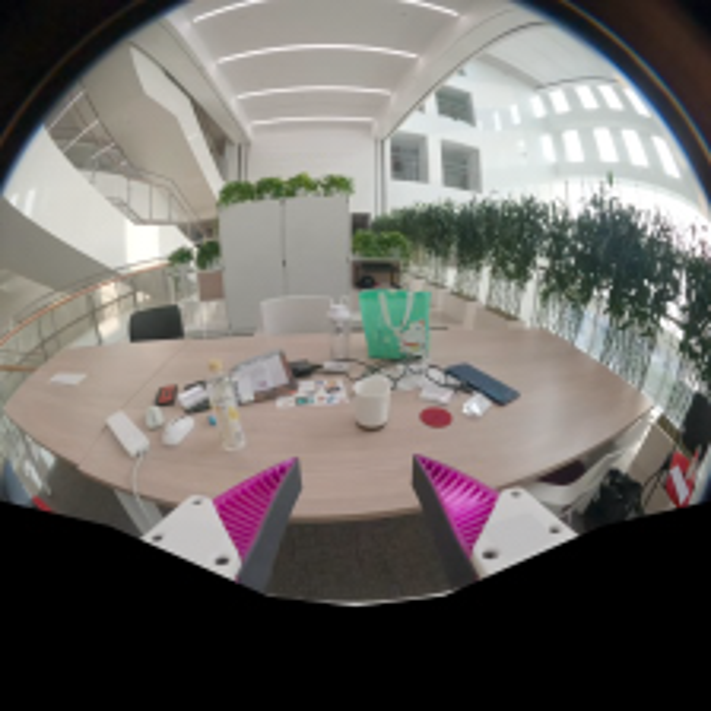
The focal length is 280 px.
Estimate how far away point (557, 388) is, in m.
0.829
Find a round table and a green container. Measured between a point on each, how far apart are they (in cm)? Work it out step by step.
Round table: pixel (477, 430), depth: about 66.2 cm
Green container: pixel (395, 322), depth: about 99.4 cm
Difference across the image: about 36.1 cm
Depth difference = 99.4 - 66.2 = 33.2 cm
Straight-line distance = sqrt(difference across the image^2 + depth difference^2) = sqrt(36.1^2 + 33.2^2) = 49.0 cm
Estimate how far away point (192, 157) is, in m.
4.242
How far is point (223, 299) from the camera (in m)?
3.273
